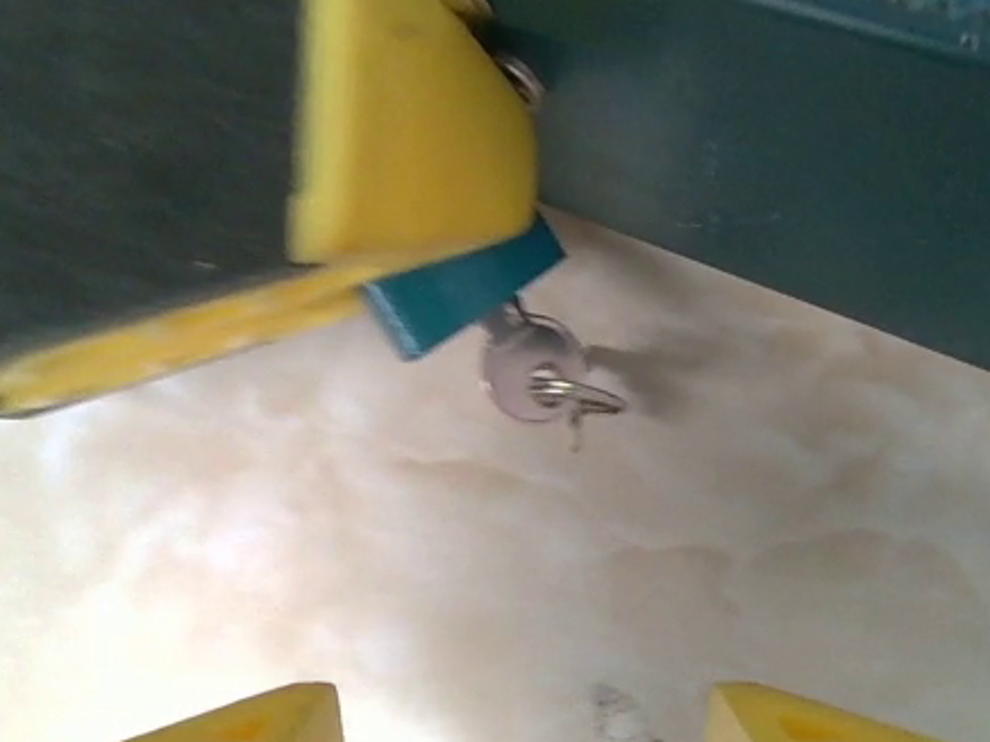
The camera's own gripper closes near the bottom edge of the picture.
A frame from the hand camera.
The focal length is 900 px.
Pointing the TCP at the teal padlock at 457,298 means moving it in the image up.
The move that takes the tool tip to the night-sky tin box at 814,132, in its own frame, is 3.0 centimeters to the right, 5.7 centimeters up and 2.5 centimeters forward.
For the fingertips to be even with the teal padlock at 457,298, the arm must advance 3.1 centimeters.
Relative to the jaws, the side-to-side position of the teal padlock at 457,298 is 0.8 centimeters to the left.
